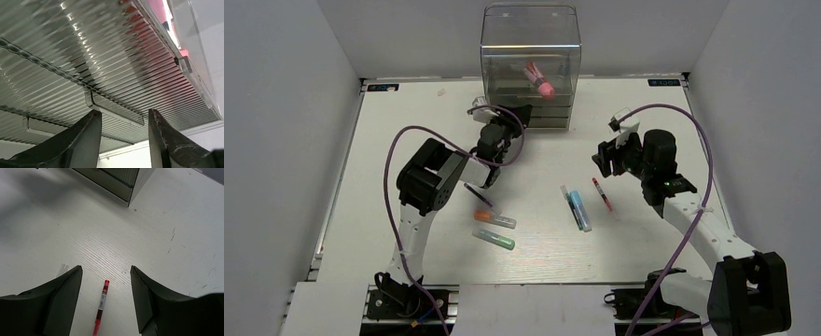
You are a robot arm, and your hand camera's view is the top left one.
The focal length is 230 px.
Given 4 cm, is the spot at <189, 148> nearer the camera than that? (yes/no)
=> No.
